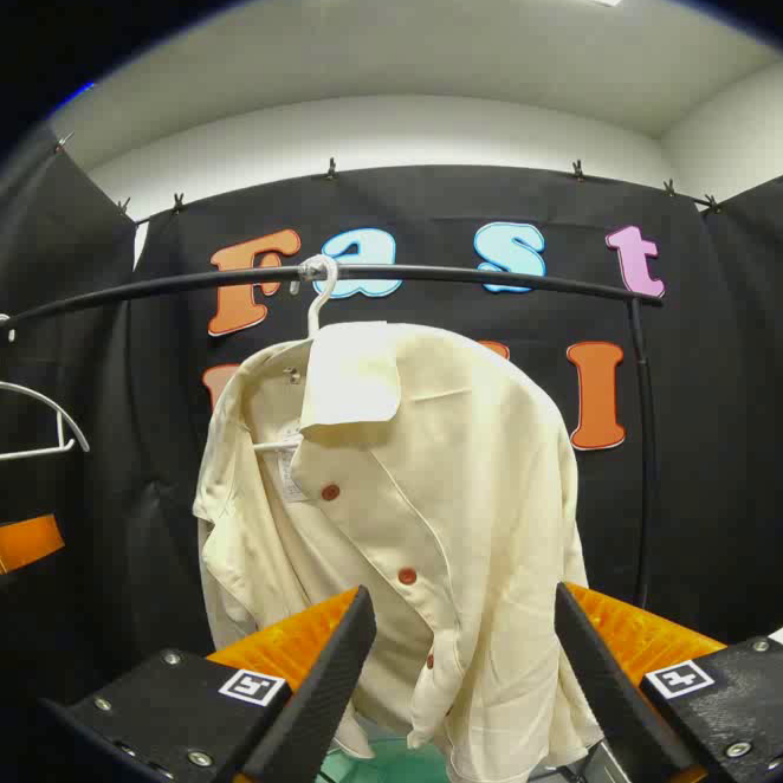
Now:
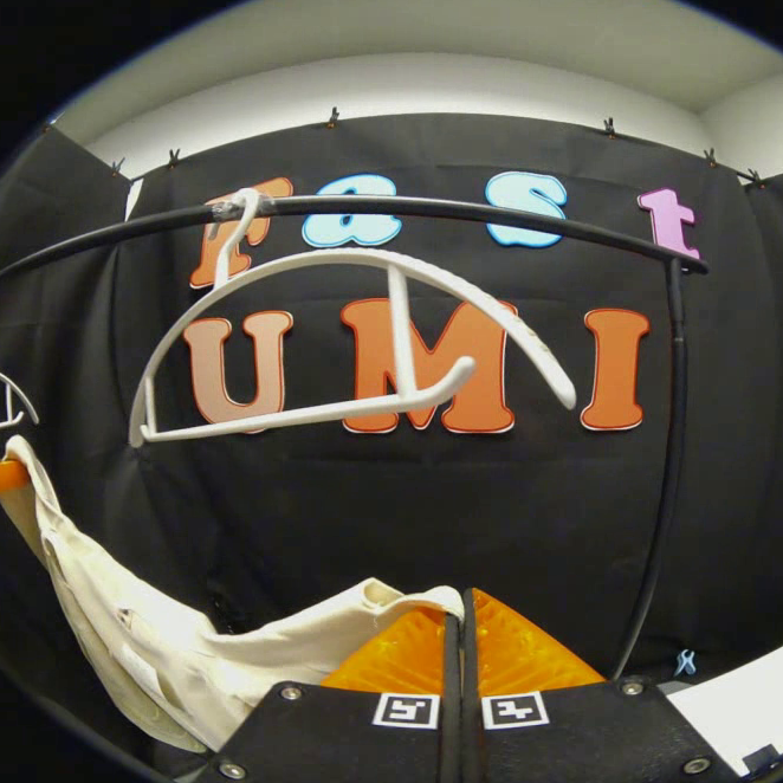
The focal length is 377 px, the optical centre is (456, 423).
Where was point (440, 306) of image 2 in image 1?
hidden
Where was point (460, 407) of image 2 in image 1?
hidden
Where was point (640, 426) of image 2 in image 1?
[623, 443]
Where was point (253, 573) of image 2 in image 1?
hidden
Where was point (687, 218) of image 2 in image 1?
[651, 251]
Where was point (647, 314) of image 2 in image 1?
[620, 344]
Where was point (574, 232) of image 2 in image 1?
[556, 287]
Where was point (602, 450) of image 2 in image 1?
[591, 466]
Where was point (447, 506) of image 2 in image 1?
hidden
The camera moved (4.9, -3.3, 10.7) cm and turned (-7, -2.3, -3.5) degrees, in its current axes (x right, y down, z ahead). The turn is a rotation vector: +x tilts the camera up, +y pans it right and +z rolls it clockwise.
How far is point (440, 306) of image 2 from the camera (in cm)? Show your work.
Same point in image 1: hidden, so can't triangulate
Depth ~ 77.2 cm
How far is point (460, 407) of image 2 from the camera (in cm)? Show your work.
Same point in image 1: hidden, so can't triangulate
Depth ~ 77.7 cm
